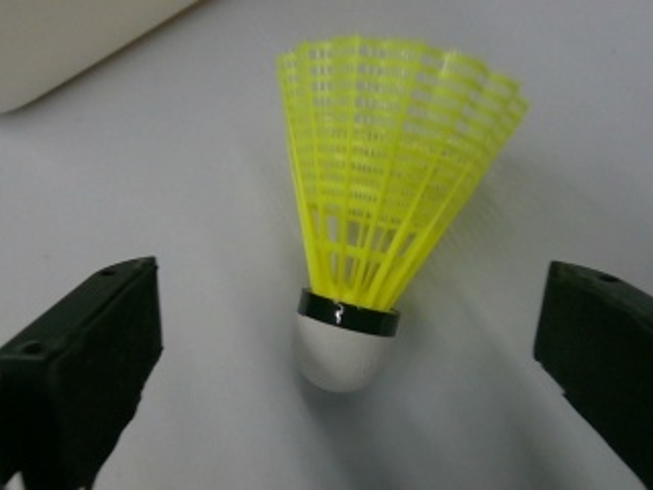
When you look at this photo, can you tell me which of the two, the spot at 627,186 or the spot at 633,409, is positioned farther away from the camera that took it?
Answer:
The farther one is the spot at 627,186.
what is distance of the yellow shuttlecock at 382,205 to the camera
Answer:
Estimated at 10.5 cm.
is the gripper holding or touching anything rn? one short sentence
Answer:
No, the jaws are open and not holding anything.
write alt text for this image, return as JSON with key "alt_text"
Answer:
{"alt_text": "A yellow shuttlecock with a white tip and a black band lies on a pale surface between two dark gripper jaws."}
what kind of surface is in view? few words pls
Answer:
plain, pale grey-white surface
